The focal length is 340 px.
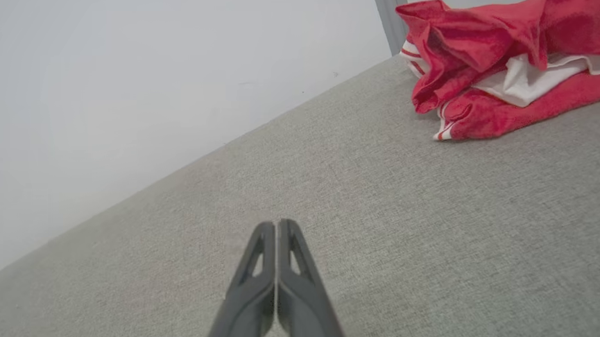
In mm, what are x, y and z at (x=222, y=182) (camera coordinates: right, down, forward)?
(-83, 16, 360)

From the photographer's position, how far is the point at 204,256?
278mm

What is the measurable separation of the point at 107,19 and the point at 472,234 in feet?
1.86

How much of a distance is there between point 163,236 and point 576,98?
0.35m

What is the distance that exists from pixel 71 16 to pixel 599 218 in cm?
64.4

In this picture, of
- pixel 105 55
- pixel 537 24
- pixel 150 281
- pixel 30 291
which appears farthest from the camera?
pixel 105 55

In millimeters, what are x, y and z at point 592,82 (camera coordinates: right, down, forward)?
(199, -59, 245)

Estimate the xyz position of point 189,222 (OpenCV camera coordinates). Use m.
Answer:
(-0.109, 0.054, 0.328)

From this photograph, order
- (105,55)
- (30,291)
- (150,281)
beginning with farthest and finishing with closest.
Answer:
(105,55)
(30,291)
(150,281)

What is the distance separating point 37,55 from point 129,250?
1.307 feet

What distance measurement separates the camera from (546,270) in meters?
0.17

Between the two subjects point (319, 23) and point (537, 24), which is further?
point (319, 23)

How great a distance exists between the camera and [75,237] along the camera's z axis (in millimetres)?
436

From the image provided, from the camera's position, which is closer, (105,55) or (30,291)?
(30,291)

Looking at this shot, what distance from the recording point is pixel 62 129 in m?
0.57

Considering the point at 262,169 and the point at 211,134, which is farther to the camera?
the point at 211,134

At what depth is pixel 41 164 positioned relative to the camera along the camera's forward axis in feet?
1.93

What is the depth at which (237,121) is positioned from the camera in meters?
0.62

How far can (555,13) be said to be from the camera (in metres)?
0.22

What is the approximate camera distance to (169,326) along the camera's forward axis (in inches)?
9.41

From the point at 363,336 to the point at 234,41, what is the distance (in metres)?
0.50

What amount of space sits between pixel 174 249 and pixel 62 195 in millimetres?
474

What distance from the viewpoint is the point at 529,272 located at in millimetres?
178
